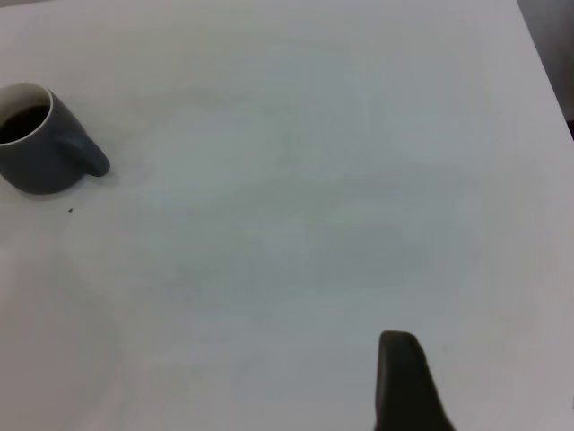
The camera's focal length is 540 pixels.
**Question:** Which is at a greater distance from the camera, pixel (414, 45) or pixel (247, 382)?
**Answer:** Pixel (414, 45) is further away.

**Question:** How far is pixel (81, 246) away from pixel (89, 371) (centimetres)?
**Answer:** Straight line: 13 centimeters.

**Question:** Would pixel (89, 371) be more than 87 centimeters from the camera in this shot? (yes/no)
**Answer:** no

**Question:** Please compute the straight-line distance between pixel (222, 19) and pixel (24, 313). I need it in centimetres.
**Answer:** roughly 42 centimeters

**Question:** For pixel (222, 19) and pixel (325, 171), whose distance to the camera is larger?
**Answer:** Pixel (222, 19) is further.

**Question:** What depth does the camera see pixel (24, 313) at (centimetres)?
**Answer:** Somewhere near 51 centimeters.

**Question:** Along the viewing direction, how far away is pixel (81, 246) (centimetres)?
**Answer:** 54 centimeters, roughly.

